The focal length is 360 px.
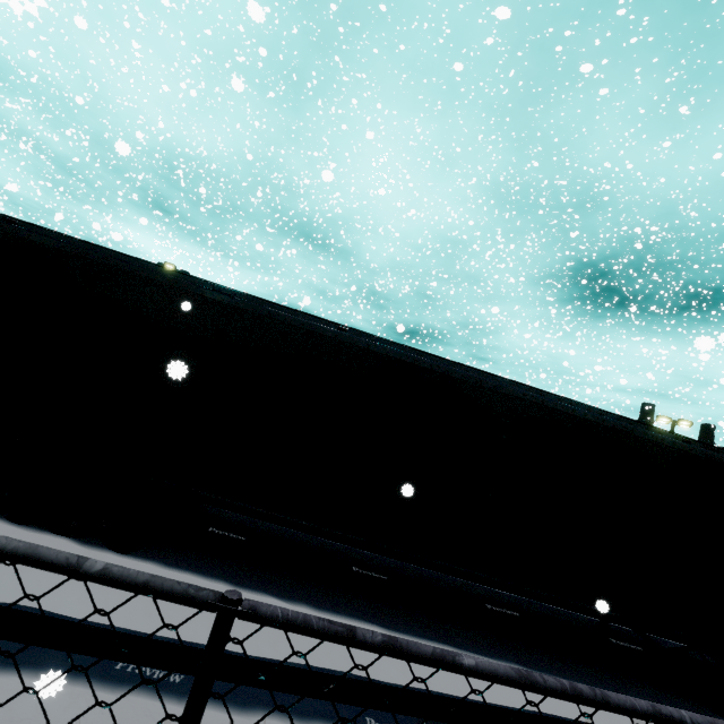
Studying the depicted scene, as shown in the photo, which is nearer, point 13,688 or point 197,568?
point 13,688

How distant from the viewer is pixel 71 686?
3.16 m

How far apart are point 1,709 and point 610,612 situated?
6704mm

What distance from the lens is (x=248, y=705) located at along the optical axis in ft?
11.5

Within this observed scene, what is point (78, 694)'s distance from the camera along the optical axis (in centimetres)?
311

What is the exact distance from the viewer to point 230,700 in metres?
3.50

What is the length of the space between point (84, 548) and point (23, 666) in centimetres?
137

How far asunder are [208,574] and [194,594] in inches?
188

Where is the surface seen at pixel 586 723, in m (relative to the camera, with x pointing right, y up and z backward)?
(3.03, -4.88, -4.89)

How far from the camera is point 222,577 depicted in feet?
15.5

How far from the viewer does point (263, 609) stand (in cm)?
81

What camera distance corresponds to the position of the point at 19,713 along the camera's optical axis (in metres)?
2.82

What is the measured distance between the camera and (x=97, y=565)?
778 mm

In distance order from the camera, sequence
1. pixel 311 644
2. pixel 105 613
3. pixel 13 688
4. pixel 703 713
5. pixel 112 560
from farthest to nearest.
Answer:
pixel 703 713 > pixel 112 560 > pixel 311 644 > pixel 13 688 > pixel 105 613

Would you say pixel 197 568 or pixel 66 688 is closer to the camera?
pixel 66 688

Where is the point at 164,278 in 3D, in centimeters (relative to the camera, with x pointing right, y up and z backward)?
(-277, 117, -507)

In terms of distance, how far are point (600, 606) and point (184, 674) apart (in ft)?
15.9

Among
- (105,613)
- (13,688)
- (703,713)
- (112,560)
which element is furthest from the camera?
(703,713)

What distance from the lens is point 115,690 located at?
128 inches

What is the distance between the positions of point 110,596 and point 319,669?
250cm

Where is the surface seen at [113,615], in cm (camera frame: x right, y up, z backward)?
(-237, -242, -345)

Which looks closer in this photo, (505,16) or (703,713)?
(505,16)

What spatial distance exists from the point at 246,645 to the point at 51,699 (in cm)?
154
